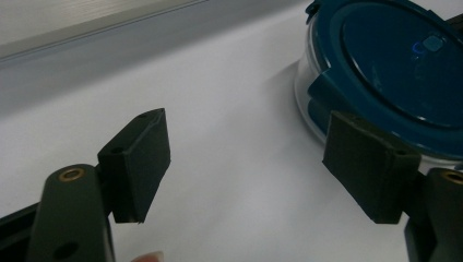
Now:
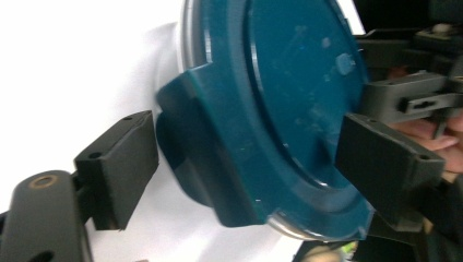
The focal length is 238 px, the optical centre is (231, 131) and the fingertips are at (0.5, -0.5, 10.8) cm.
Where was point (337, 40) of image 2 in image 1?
[422, 29]
